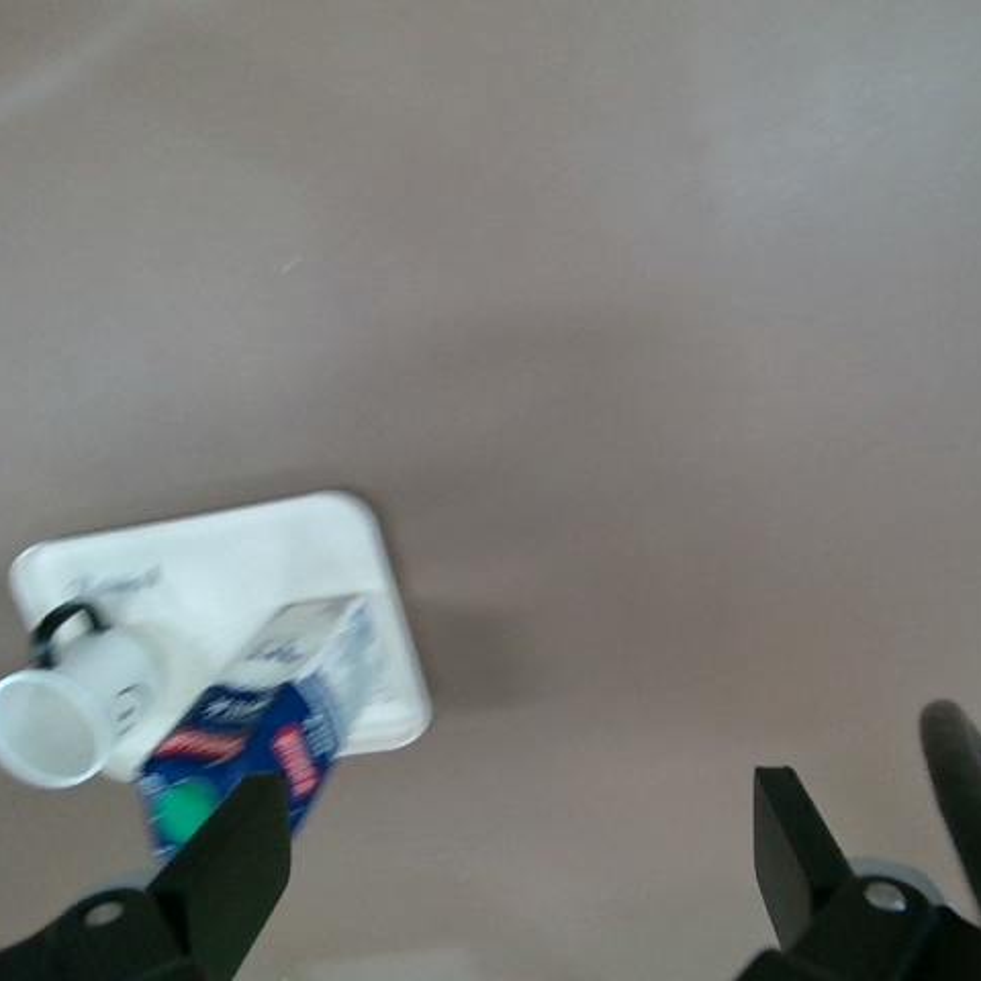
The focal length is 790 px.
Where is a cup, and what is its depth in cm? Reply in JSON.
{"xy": [52, 720], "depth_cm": 57.0}
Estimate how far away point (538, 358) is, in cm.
54.7
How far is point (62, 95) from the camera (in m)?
0.523
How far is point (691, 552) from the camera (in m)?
0.580
